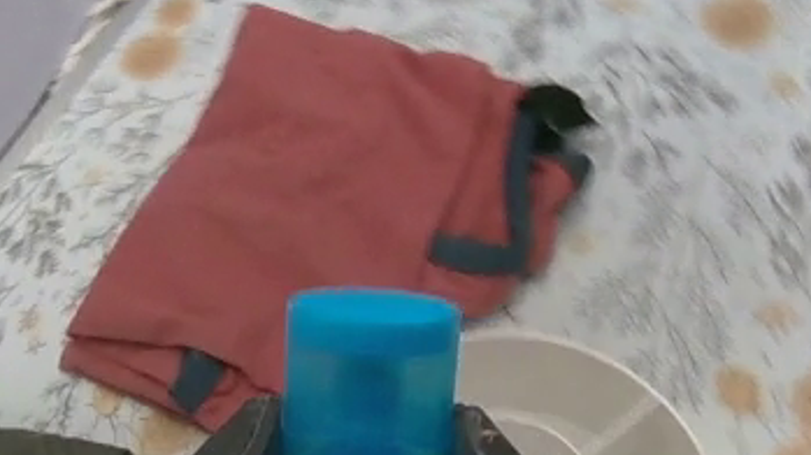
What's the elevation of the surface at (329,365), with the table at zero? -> about 28.7 cm
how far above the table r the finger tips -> about 26.4 cm
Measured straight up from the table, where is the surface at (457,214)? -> about 2.0 cm
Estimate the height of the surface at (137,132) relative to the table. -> about 0.0 cm
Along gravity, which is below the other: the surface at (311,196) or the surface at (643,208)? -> the surface at (643,208)
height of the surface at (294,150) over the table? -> about 3.6 cm
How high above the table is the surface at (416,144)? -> about 2.4 cm
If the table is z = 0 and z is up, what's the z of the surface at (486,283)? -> about 2.6 cm
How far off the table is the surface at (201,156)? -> about 3.3 cm
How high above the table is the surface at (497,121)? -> about 2.4 cm
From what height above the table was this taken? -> about 40.1 cm
